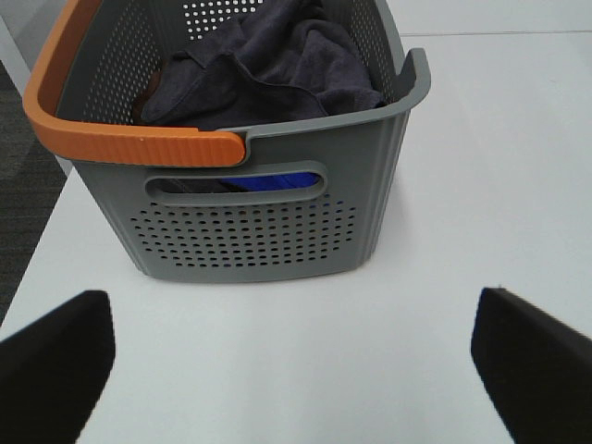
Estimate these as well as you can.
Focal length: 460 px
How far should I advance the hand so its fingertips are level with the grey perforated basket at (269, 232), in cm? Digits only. 22.0
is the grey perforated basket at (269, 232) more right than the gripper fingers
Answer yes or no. No
